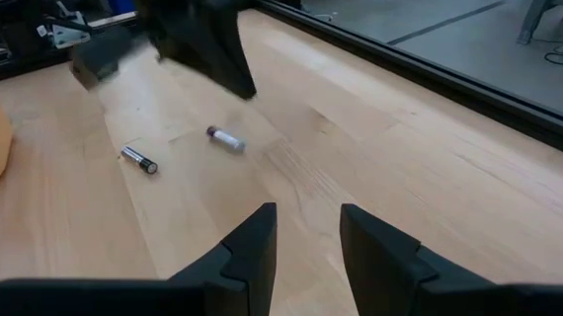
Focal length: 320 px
Between the spot at pixel (371, 149) and the spot at pixel (146, 258), the nearer to the camera turns out to be the spot at pixel (146, 258).
How much farther the spot at pixel (86, 156) is than the spot at pixel (104, 67) from the camera: 4 inches.
The spot at pixel (278, 285) lies at roughly 7 inches from the camera.
The distance between the lens and the spot at pixel (201, 110) is 14 inches.
The spot at pixel (515, 78) sits 71 inches from the camera.
